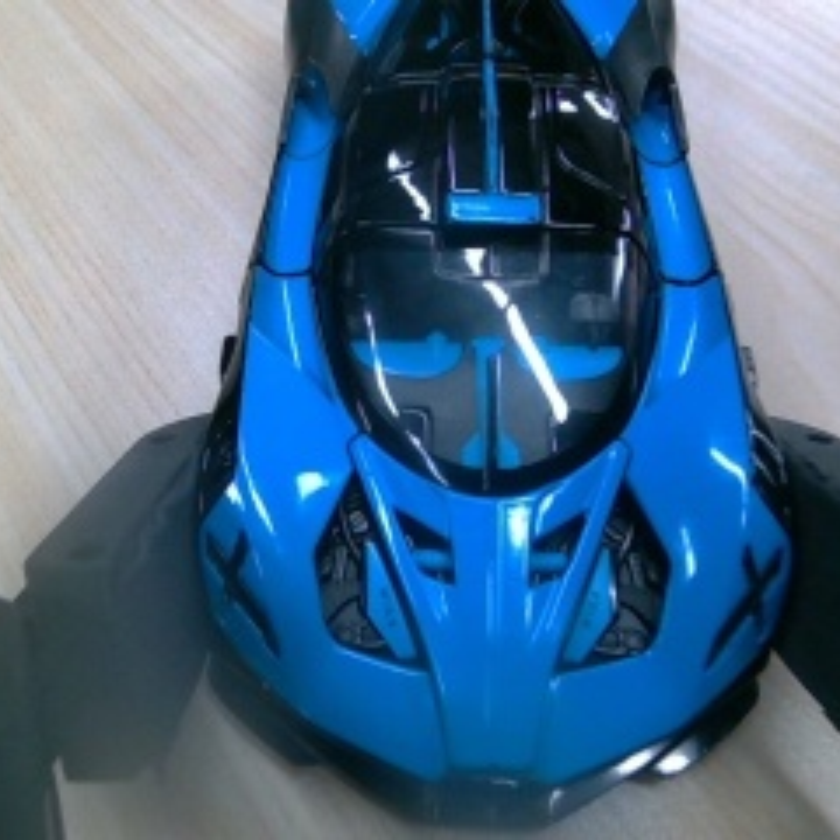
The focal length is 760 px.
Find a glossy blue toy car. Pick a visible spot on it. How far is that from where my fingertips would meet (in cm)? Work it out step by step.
Where the fingertips would meet: pixel (472, 463), depth ≈ 11.2 cm
Glossy blue toy car: pixel (491, 544), depth ≈ 7.3 cm
Forward = object depth - fingertip depth = 7.3 - 11.2 = -3.9 cm
Right of the fingertips ≈ -0.1 cm
Down from the fingertips ≈ 0.6 cm
Total distance = √(forward² + right² + down²) = √((-3.9)² + (-0.1)² + 0.6²) = 3.9 cm
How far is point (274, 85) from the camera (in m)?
0.16
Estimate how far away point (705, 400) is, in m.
0.08
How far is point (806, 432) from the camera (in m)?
0.08
